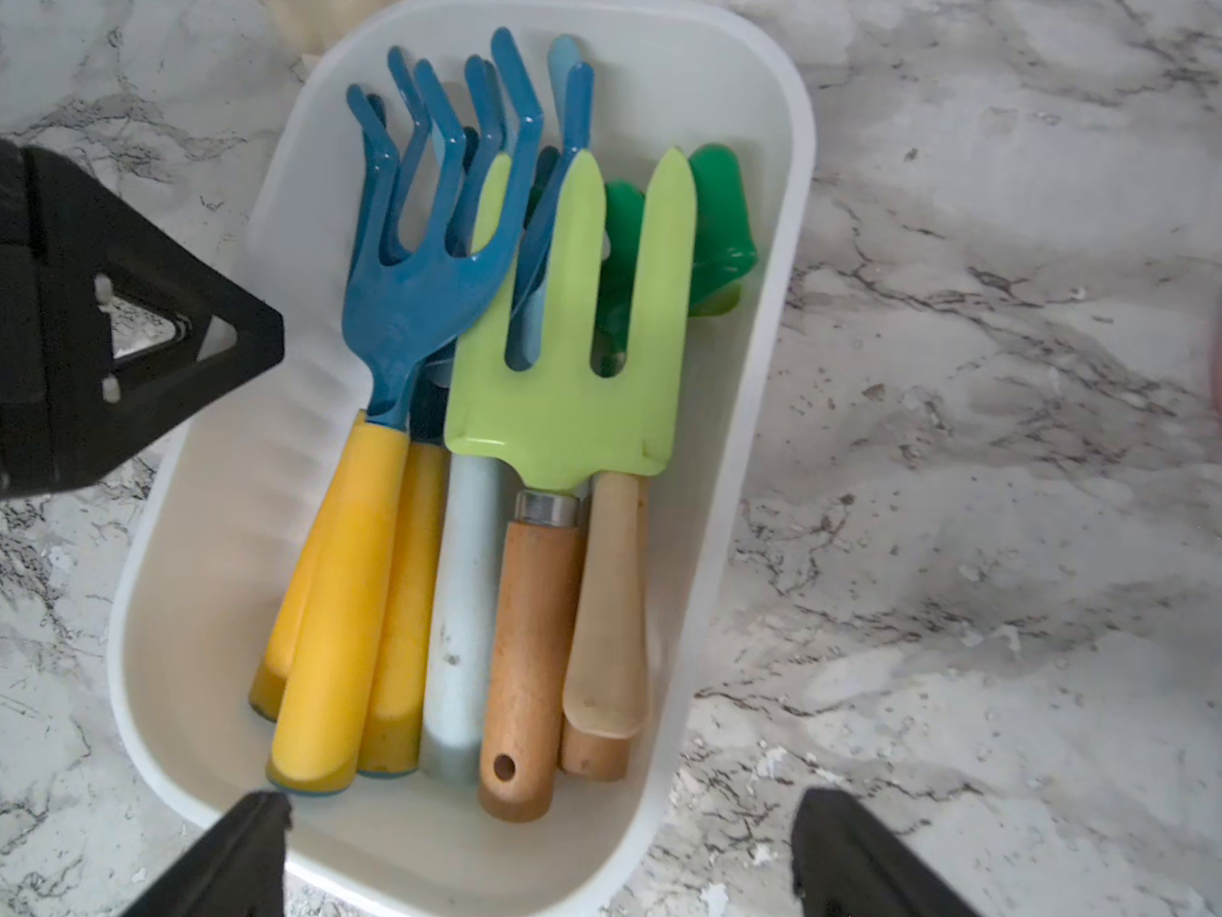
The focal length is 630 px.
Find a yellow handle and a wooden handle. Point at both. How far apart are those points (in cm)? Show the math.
Yellow handle: pixel (345, 609), depth ~ 18.4 cm
Wooden handle: pixel (544, 551), depth ~ 17.7 cm
Difference in the image plane ~ 6.1 cm
Depth difference = 18.4 - 17.7 = 0.7 cm
Distance = sqrt(difference in the image plane**2 + depth difference**2) = sqrt(6.1**2 + 0.7**2) = 6.1 cm
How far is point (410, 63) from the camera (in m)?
0.215
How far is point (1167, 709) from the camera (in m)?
0.178
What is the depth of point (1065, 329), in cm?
20.4
